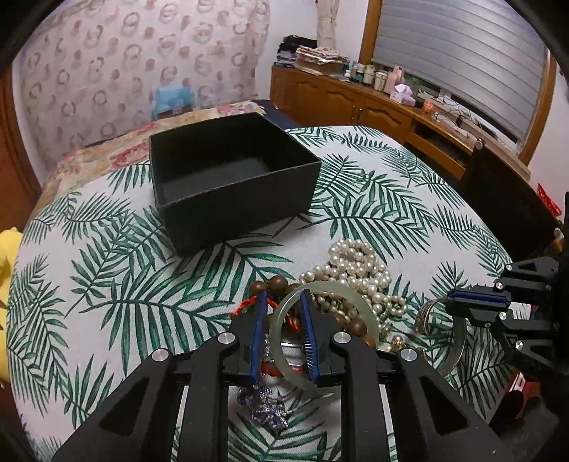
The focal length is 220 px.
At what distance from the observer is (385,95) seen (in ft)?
3.68

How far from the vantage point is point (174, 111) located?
139.2 cm

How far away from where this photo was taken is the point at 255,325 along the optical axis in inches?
3.58

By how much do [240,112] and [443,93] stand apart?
1443 mm

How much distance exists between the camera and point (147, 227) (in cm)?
17.6

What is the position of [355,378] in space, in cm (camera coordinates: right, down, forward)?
(2.2, 4.3, 5.7)

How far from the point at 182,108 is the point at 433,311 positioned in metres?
2.00

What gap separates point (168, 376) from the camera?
2.22 inches

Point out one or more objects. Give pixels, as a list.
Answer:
- pale green bangle [277, 337]

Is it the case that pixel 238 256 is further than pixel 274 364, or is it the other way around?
pixel 238 256

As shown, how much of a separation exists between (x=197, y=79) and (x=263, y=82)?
0.67 m

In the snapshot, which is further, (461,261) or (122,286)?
(461,261)

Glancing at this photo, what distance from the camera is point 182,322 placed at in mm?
131

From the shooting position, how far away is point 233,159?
24.5cm

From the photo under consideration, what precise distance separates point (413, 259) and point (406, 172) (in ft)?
0.59

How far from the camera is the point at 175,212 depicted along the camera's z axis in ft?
0.41

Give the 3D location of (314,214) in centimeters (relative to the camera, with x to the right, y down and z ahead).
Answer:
(3.0, -2.7, 20.9)

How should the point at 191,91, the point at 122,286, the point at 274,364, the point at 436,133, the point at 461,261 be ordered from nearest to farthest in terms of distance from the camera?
the point at 274,364 < the point at 122,286 < the point at 461,261 < the point at 436,133 < the point at 191,91
